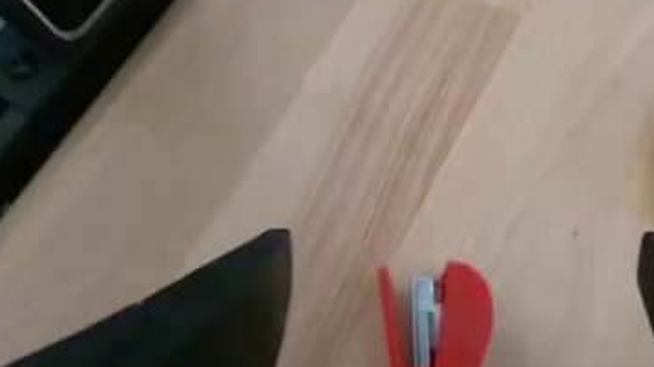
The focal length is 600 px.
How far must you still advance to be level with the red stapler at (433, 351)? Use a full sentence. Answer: The approach depth from the fingertips to the red stapler at (433, 351) is about 13 mm.
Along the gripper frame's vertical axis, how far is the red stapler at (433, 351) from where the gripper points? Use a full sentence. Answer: To bring the jaws onto the red stapler at (433, 351) vertically in the wrist view, the gripper should travel 31 mm down.
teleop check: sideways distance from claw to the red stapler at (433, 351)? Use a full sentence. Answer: The lateral shift required before the jaws line up with the red stapler at (433, 351) is 6 mm to the left.
